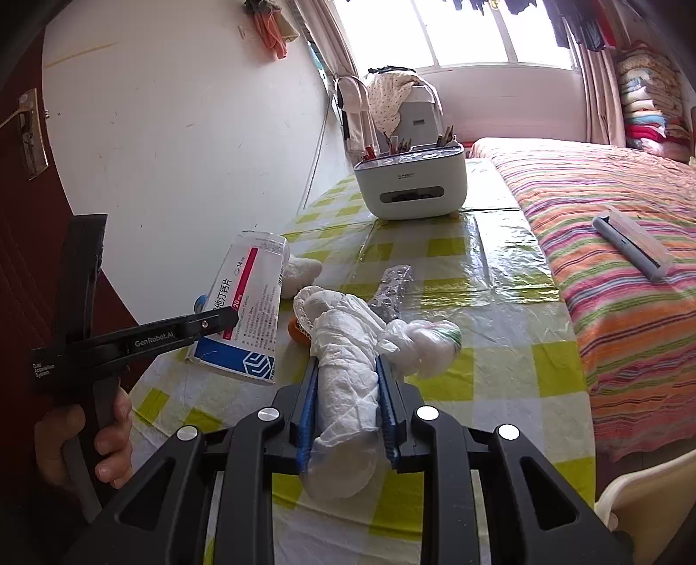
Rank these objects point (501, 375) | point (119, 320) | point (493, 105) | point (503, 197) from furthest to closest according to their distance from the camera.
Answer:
point (493, 105) > point (503, 197) > point (119, 320) > point (501, 375)

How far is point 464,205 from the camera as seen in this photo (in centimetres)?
48.2

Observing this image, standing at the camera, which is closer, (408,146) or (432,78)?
(408,146)

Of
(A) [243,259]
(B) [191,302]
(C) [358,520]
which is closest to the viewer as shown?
(C) [358,520]

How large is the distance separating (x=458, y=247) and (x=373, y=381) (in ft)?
1.048

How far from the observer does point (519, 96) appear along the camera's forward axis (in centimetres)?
164.4

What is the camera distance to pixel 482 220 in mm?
412

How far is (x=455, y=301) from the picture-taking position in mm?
276

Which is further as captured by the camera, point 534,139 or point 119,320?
point 534,139

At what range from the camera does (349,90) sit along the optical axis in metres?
1.311

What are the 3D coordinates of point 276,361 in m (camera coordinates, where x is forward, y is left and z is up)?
(0.278, 0.078, -0.085)

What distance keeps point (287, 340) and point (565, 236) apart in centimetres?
42.9

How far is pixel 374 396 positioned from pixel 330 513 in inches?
4.95

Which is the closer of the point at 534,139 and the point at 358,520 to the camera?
the point at 358,520

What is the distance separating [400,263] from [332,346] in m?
0.281

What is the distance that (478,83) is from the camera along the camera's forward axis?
1.739m

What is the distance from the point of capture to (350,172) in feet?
5.240

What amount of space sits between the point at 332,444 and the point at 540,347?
21.1 cm

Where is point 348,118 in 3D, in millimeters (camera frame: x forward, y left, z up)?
(1483, -6, 1045)

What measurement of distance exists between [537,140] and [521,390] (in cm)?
131.9

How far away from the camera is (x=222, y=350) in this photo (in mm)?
195

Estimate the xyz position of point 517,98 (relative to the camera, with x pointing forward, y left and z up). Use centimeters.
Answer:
(166.8, -153.8, 171.1)

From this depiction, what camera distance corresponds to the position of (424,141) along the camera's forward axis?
1.802m
